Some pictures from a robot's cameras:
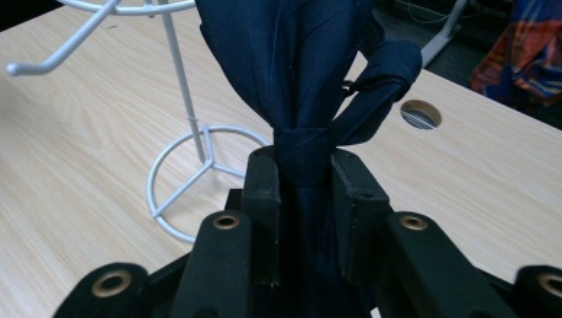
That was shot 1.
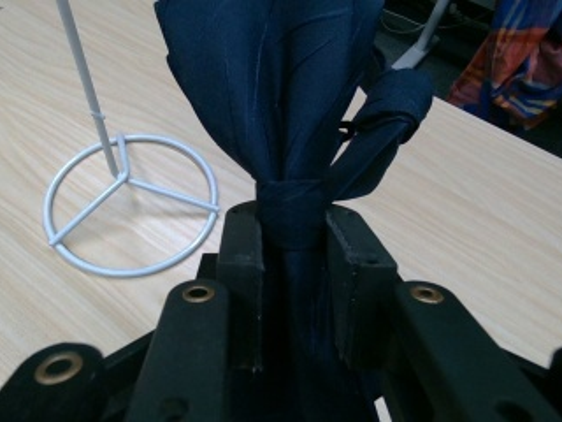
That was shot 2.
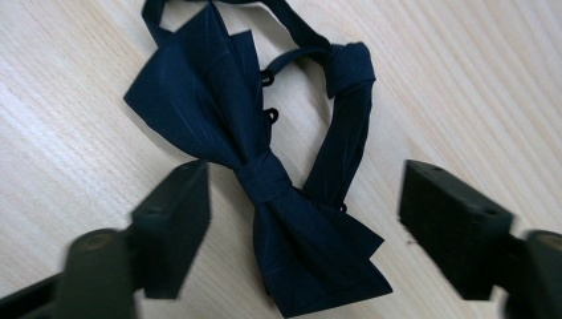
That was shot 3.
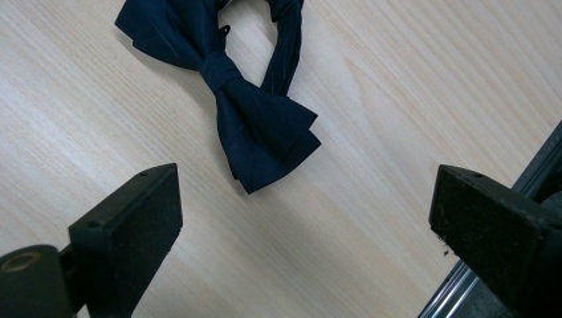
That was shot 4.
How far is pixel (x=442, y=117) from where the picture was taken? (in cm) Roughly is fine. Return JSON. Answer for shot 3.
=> {"estimate_cm": 15}
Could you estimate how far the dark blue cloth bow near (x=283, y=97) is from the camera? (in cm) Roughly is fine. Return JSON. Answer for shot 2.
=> {"estimate_cm": 9}
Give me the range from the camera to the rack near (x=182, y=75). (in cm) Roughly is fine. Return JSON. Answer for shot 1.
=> {"estimate_cm": 22}
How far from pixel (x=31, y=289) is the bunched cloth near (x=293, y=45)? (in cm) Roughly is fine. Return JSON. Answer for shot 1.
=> {"estimate_cm": 30}
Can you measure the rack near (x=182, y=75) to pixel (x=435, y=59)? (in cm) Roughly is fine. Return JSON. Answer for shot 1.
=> {"estimate_cm": 149}
